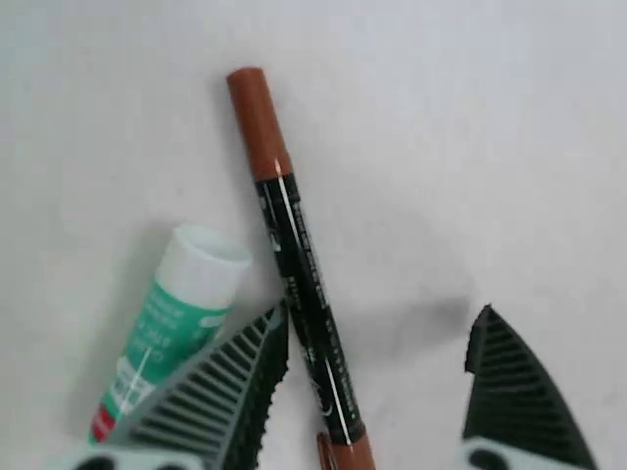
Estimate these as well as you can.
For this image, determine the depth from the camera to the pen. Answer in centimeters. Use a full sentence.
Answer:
The depth of the pen is 13.7 centimetres.
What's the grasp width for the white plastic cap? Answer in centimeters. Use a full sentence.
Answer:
A gripper closing on the white plastic cap needs an opening of about 2.1 centimetres.
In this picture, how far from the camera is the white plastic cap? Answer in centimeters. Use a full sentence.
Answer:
The white plastic cap lies at roughly 11.5 centimetres from the camera.
